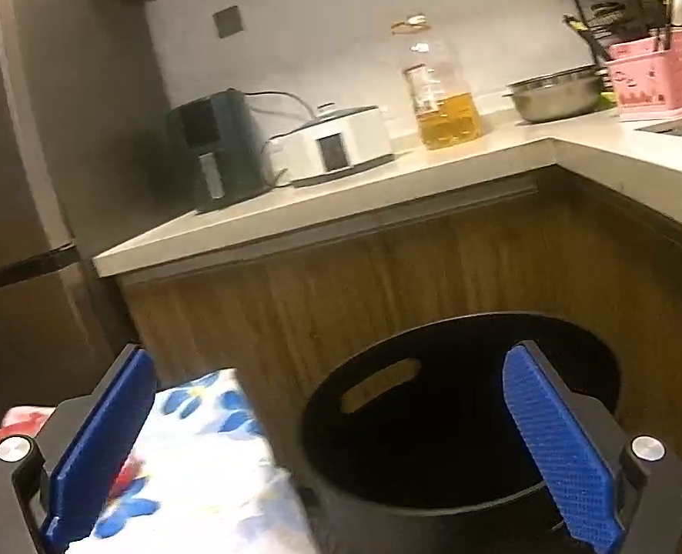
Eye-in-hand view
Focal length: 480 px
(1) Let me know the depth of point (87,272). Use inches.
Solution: Point (87,272) sits 38 in from the camera.
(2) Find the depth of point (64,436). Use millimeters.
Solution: Relative to the camera, point (64,436) sits at a depth of 76 mm.
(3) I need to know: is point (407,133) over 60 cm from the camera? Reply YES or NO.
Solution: YES
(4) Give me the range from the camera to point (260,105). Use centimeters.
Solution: The estimated depth of point (260,105) from the camera is 137 cm.
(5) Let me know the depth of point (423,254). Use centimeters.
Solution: The estimated depth of point (423,254) from the camera is 87 cm.
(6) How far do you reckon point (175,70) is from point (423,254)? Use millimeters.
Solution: Taking depth into account, point (175,70) and point (423,254) are 1063 mm apart.
